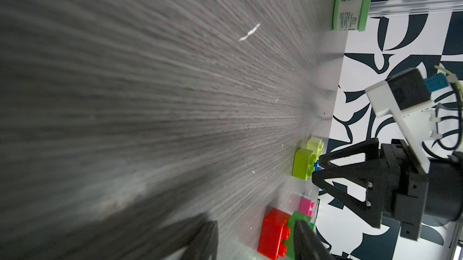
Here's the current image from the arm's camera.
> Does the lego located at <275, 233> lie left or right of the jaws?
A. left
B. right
B
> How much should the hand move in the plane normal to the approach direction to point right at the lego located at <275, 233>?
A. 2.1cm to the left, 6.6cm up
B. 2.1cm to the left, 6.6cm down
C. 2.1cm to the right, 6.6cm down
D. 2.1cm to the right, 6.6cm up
C
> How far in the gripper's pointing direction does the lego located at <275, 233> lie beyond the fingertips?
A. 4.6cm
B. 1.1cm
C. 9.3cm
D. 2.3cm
A
